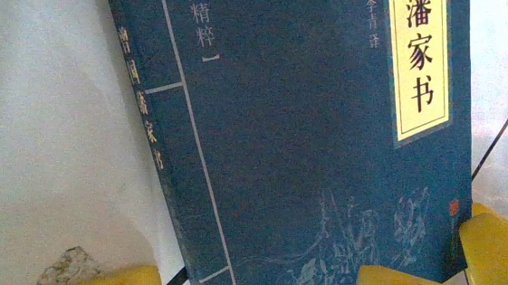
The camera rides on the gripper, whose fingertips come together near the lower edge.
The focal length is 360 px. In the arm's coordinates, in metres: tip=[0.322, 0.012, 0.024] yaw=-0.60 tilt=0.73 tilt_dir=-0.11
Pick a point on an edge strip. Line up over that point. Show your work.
Edge strip: at (140, 104)
Going straight down, the gripper lands at: (242, 273)
Error right in the image ≈ -0.024 m
Error up in the image ≈ 0.046 m
Image right, in the arm's axes = (cos(yaw), sin(yaw)) = (cos(-0.60), sin(-0.60)) = (0.825, -0.565)
Image up, in the arm's axes = (-sin(yaw), cos(yaw)) = (0.565, 0.825)
Move = error right × image right + error up × image up = -0.024 × (0.825, -0.565) + 0.046 × (0.565, 0.825) = (0.006, 0.052) m
Target = tip + move = (0.322, 0.012) + (0.006, 0.052) = (0.328, 0.064) m
Length of the move = √(0.006² + 0.052²) = 0.052 m
Lined up before moving (within 0.02 m)? 0.052 ≥ 0.02, so no
